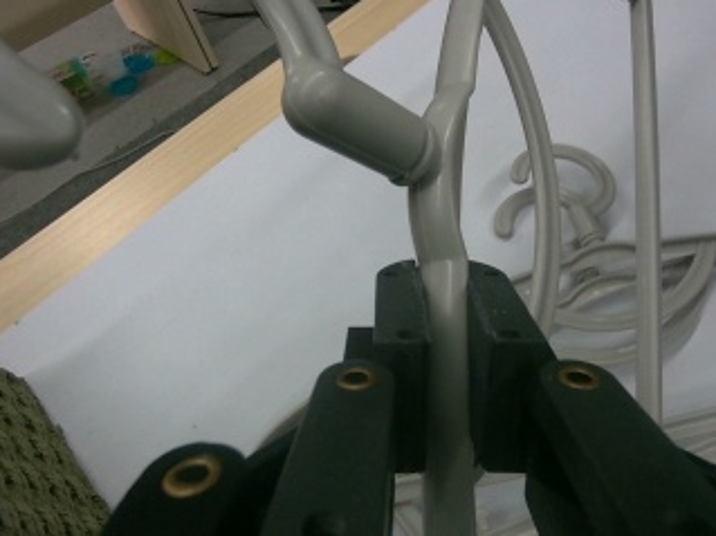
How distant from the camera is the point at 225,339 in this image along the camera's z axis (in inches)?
12.44

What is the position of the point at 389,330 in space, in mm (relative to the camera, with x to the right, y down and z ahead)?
(5, 11, 82)

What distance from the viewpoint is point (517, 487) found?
0.23 metres

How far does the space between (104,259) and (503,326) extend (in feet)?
1.22

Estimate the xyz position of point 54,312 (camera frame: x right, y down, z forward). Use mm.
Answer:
(-213, 32, 361)

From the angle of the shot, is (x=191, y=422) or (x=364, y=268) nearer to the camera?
(x=191, y=422)

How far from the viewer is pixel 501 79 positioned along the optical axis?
1.312 ft

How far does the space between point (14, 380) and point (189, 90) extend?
64.96 inches

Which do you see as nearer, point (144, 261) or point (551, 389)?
point (551, 389)

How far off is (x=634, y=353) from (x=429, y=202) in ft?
0.67

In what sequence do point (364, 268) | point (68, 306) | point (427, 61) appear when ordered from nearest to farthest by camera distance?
point (364, 268)
point (68, 306)
point (427, 61)

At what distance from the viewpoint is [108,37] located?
206.1cm

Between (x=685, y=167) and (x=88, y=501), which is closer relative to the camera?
(x=88, y=501)

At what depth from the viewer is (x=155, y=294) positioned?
350 millimetres

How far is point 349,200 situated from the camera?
0.36 m

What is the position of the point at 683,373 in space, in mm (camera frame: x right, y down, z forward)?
(173, 56, 244)

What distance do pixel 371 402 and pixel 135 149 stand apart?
1762mm

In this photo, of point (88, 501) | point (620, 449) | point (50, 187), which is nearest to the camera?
point (620, 449)

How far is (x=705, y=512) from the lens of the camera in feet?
0.15

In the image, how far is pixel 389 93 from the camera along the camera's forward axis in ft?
1.38

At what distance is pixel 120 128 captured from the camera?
67.35 inches

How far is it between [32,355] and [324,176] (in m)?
0.23

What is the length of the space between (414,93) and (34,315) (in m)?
0.34
